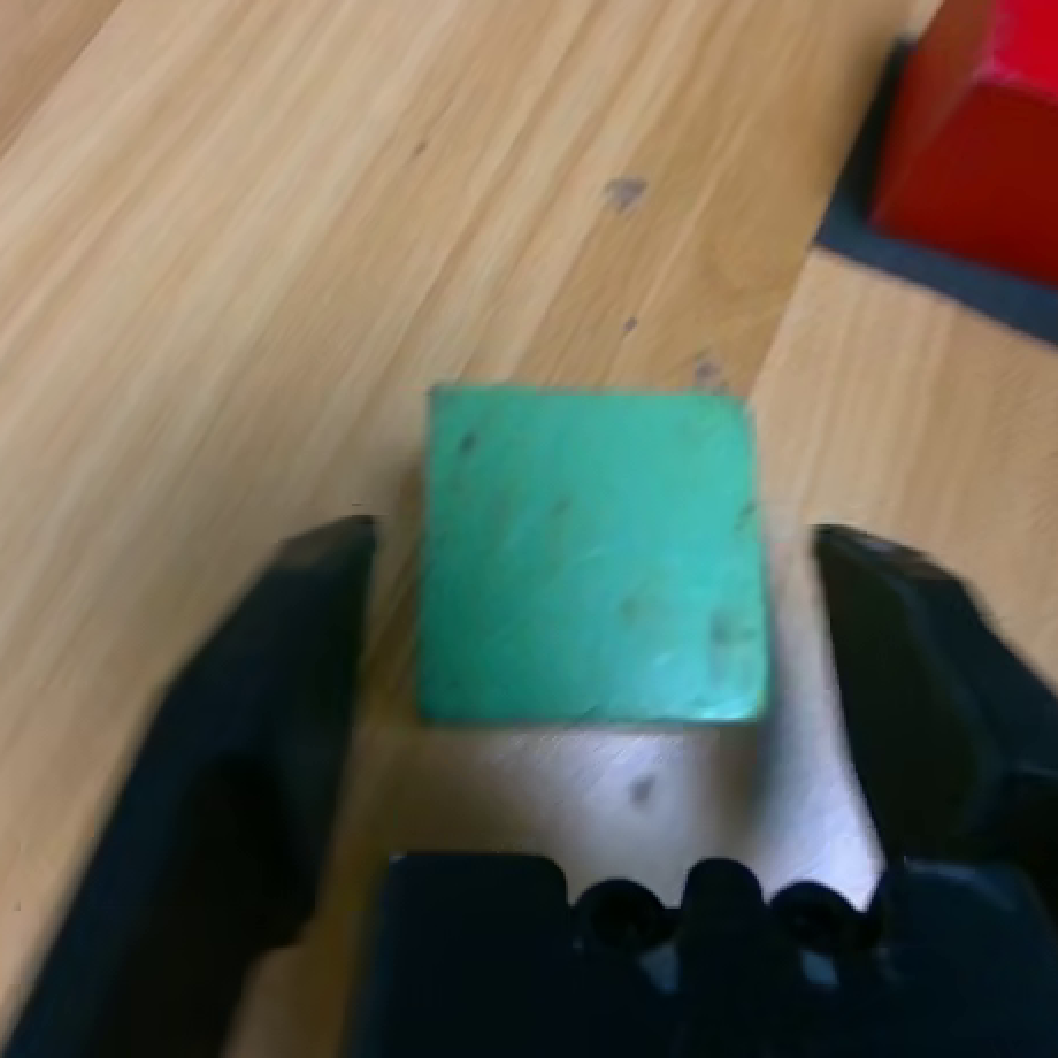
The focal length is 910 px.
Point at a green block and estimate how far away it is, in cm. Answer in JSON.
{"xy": [594, 576], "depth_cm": 10.4}
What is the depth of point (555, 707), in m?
0.100
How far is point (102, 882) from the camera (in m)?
0.064
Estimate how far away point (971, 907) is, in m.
0.063
